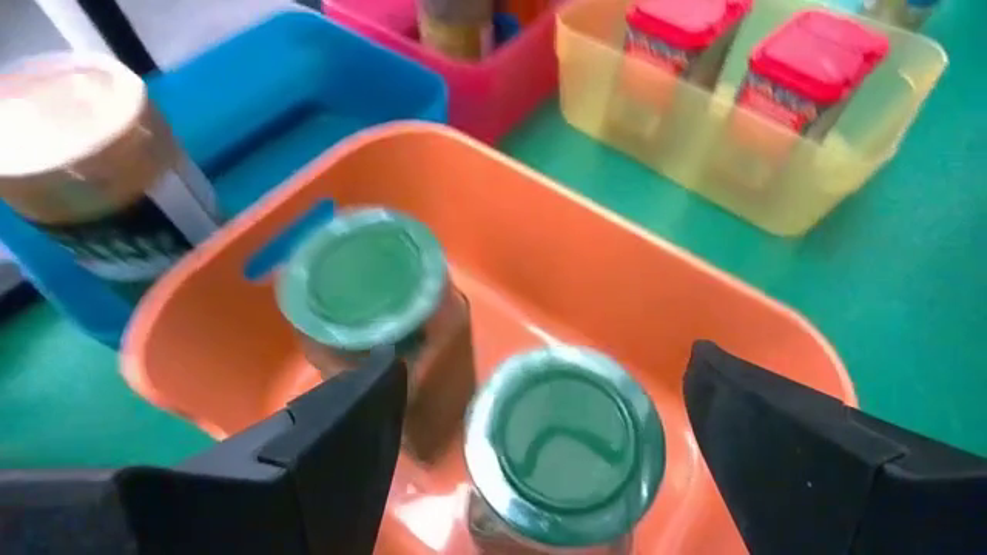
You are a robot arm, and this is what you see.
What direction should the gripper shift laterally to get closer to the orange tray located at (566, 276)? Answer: right
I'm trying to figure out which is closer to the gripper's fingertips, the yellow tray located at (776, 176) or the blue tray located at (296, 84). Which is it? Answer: yellow tray
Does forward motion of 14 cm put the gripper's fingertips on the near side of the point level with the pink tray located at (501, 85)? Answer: yes
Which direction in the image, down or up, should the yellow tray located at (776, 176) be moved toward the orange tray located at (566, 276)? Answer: down
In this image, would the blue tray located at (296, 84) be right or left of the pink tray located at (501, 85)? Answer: left
